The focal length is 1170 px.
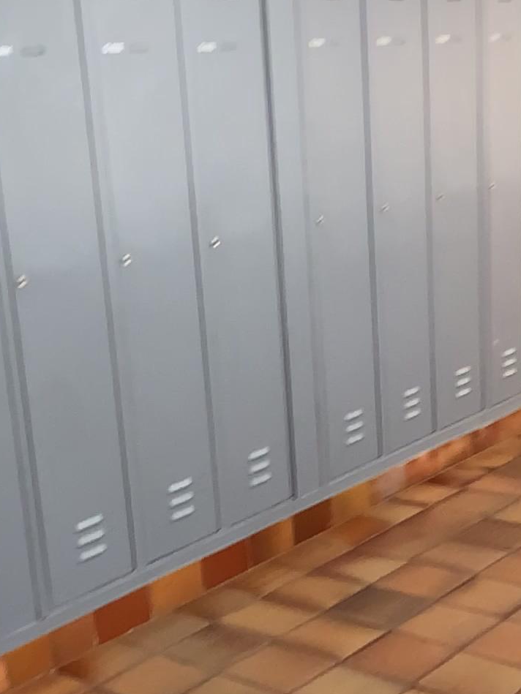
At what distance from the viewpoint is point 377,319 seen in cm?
471

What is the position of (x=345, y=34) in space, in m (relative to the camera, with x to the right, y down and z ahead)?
(0.31, -1.15, 4.39)

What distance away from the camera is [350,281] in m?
4.53

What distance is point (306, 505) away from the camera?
4.45 meters

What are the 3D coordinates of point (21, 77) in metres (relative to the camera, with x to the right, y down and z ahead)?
(-0.66, -0.74, 3.24)

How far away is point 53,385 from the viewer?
340 centimetres

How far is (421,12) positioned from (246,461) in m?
1.99

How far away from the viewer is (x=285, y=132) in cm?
415

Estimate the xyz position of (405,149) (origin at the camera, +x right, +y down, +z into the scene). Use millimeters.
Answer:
(577, -788, 4753)

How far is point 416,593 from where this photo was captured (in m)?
3.85

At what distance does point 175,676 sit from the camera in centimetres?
336

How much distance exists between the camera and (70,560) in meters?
3.50

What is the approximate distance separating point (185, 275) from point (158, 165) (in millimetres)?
367

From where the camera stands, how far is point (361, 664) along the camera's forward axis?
3.37 m
